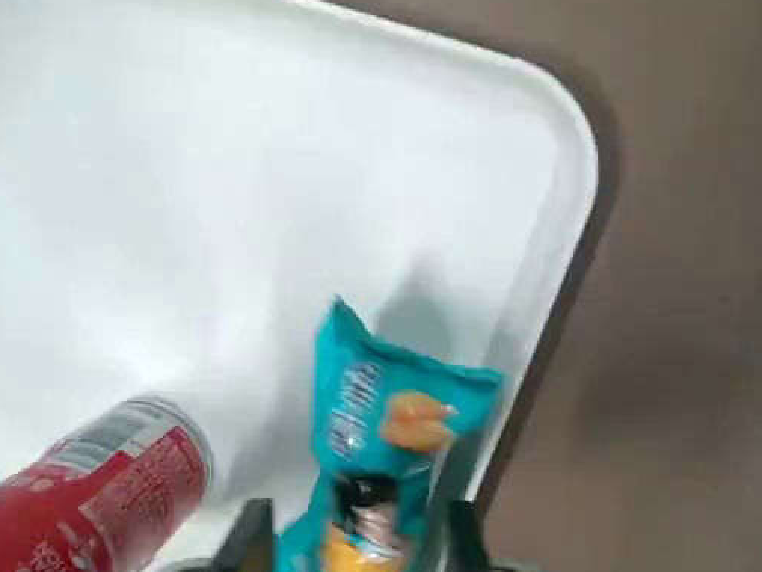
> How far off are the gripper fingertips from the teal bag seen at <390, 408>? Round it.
3 cm
